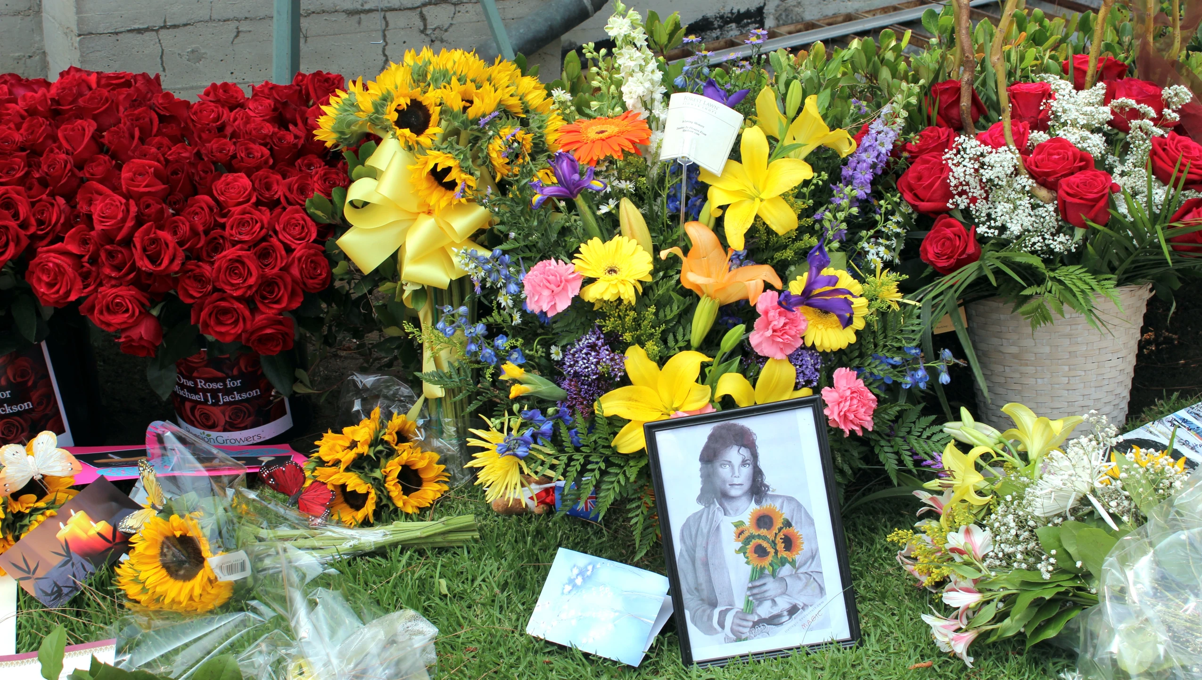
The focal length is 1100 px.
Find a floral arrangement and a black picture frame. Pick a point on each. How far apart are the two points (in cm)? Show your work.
Floral arrangement: at (1026, 524), depth ≈ 127.0 cm
Black picture frame: at (831, 506), depth ≈ 134.7 cm
Difference across the image ≈ 21.0 cm
Depth difference = 134.7 - 127.0 = 7.7 cm
Total distance = √(difference across the image² + depth difference²) = √(21.0² + 7.7²) = 22.4 cm
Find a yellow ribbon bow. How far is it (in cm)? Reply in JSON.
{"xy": [407, 222], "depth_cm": 157.0}
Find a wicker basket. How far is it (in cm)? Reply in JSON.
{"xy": [1057, 358], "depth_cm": 158.5}
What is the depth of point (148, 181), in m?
1.520
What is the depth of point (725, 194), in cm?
140.4
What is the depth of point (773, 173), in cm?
139.2
